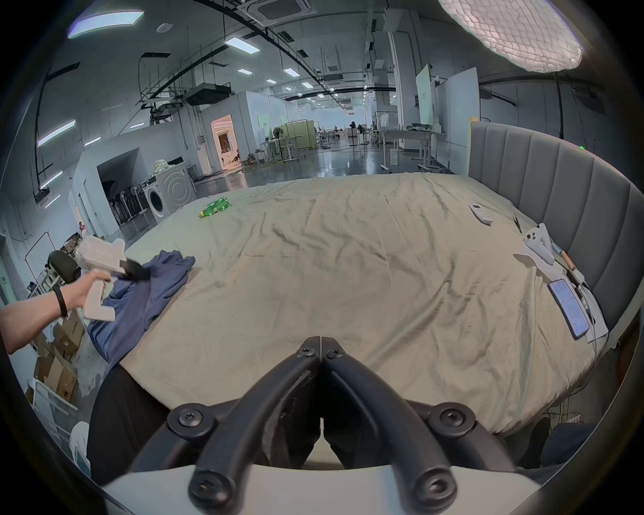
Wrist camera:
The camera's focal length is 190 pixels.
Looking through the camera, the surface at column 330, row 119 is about 18.6 feet away.
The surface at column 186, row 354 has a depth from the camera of 0.8 feet.
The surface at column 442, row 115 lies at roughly 8.1 feet from the camera.
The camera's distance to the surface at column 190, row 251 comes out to 1.8 feet.
